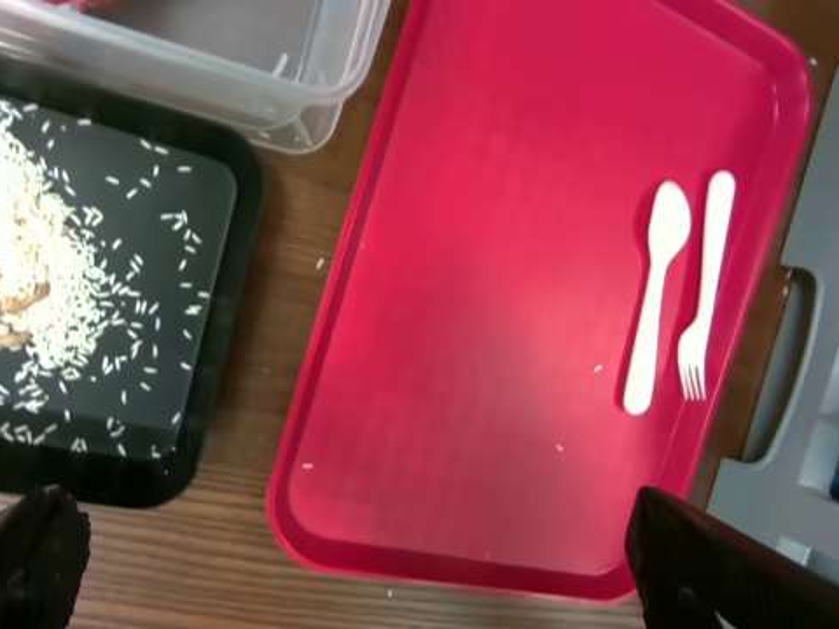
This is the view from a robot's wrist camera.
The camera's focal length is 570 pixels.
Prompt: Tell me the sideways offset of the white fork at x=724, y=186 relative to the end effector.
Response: right by 25.1 cm

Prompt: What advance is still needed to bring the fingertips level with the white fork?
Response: 31.5 cm

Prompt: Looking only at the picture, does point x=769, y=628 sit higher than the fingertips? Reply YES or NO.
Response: NO

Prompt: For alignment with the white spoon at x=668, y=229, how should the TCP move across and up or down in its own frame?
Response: right by 20.7 cm, down by 4.2 cm

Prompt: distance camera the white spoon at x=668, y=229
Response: 37.6 cm

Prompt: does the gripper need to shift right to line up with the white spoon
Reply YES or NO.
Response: YES

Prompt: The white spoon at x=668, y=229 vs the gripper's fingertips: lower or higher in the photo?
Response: higher

